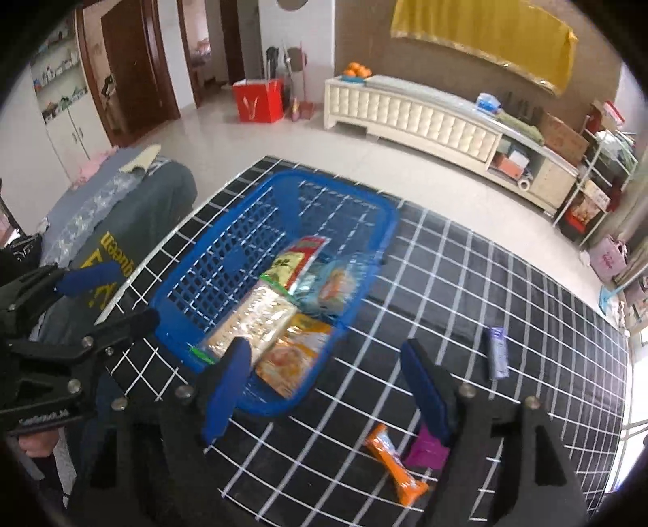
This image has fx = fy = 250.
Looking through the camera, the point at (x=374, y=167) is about 1296 millimeters away.
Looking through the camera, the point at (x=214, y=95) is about 2448 millimeters away.
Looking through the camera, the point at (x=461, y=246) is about 407 millimeters away.
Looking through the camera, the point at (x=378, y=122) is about 1356 millimeters away.
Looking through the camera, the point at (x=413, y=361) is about 90 millimeters away.
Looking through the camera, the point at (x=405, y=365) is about 99 millimeters away.
